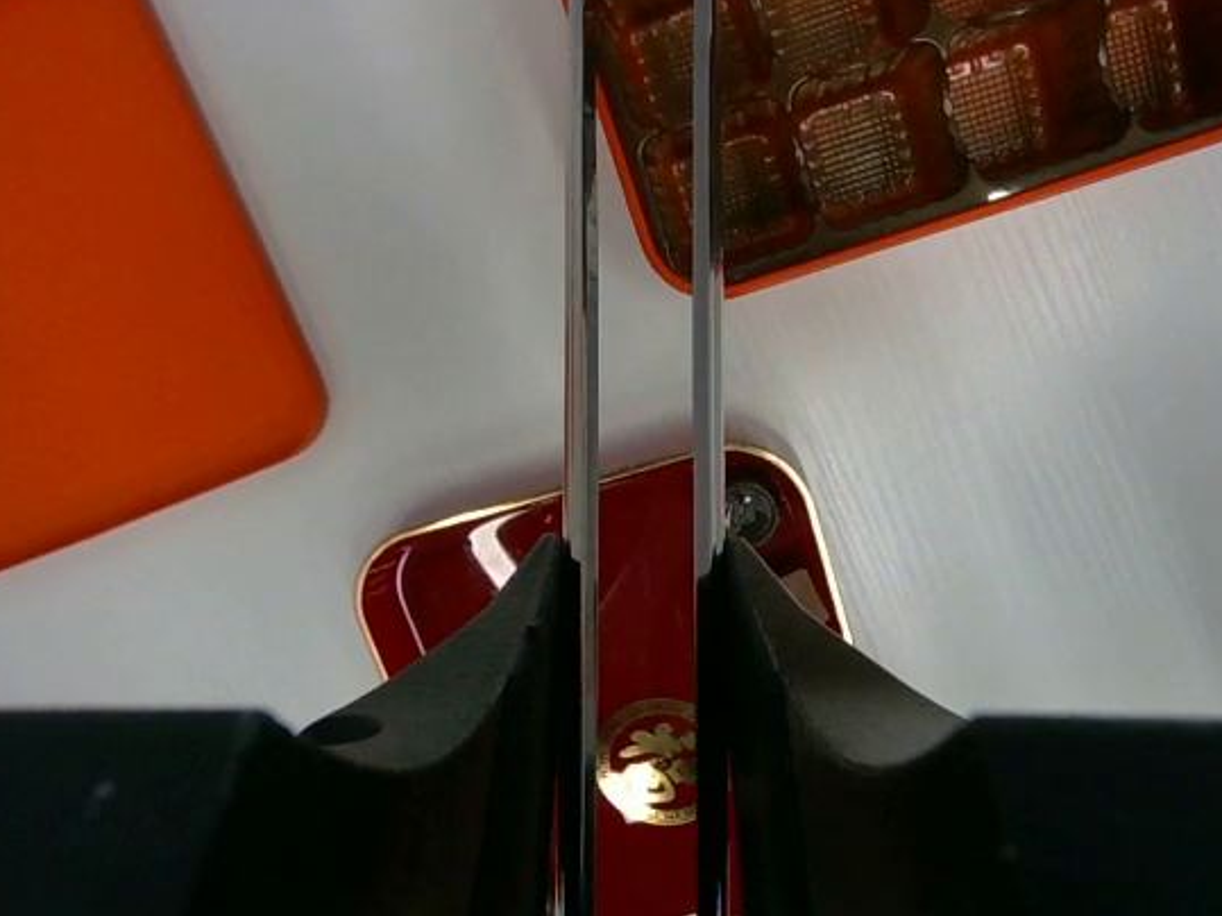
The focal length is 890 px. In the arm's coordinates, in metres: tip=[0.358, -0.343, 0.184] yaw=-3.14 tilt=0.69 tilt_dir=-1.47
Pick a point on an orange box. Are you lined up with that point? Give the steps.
Orange box: at (1173, 26)
Where the gripper would land if lowered vertically: (686, 413)
Gap right in the picture ≈ 0.146 m
Gap up in the picture ≈ 0.122 m
Picture right, in the arm's axes = (cos(yaw), sin(yaw)) = (cos(-3.14), sin(-3.14)) = (-1.000, -0.002)
Picture up, in the arm's axes = (-sin(yaw), cos(yaw)) = (0.002, -1.000)
Move = gap right × picture right + gap up × picture up = 0.146 × (-1.000, -0.002) + 0.122 × (0.002, -1.000) = (-0.146, -0.122) m
Goal = tip + move = (0.358, -0.343) + (-0.146, -0.122) = (0.212, -0.465) m
Distance to move = √((-0.146)² + (-0.122)²) = 0.190 m
Lined up (within 0.02 m)? 0.190 ≥ 0.02, so no
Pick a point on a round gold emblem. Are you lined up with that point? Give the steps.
Round gold emblem: at (649, 740)
Where the gripper would land if lowered vertically: (686, 413)
Gap right in the picture ≈ -0.014 m
Gap up in the picture ≈ -0.127 m
Picture right, in the arm's axes = (cos(yaw), sin(yaw)) = (cos(-3.14), sin(-3.14)) = (-1.000, -0.002)
Picture up, in the arm's axes = (-sin(yaw), cos(yaw)) = (0.002, -1.000)
Move = gap right × picture right + gap up × picture up = -0.014 × (-1.000, -0.002) + (-0.127) × (0.002, -1.000) = (0.014, 0.127) m
Goal = tip + move = (0.358, -0.343) + (0.014, 0.127) = (0.372, -0.216) m
Distance to move = √(0.014² + 0.127²) = 0.128 m
Lined up (within 0.02 m)? 0.128 ≥ 0.02, so no
